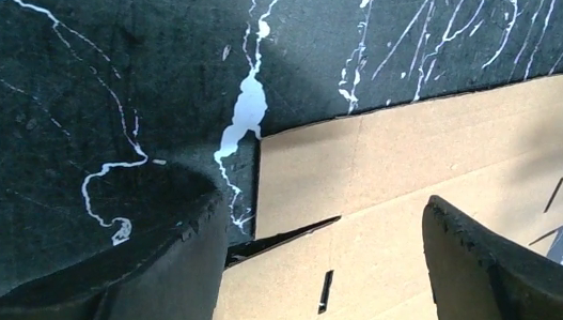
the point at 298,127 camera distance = 0.152 meters
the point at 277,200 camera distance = 0.166 meters
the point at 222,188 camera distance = 0.153 meters
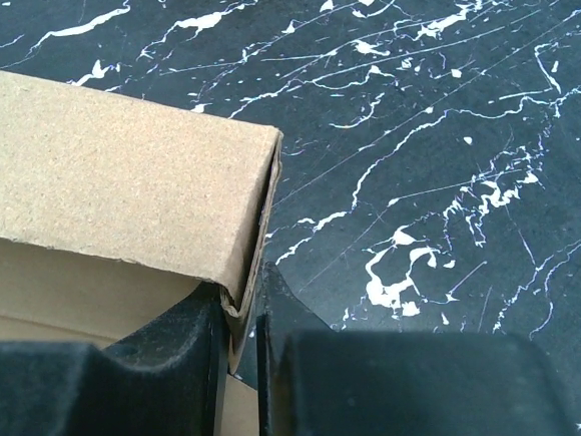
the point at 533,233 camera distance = 0.217 meters
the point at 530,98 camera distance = 0.259 meters
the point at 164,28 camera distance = 0.255 meters
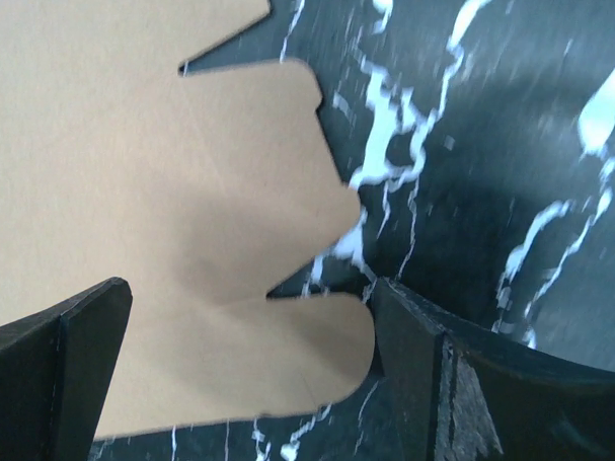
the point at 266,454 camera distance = 0.189 meters
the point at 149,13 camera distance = 0.161 meters
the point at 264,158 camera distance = 0.159 meters
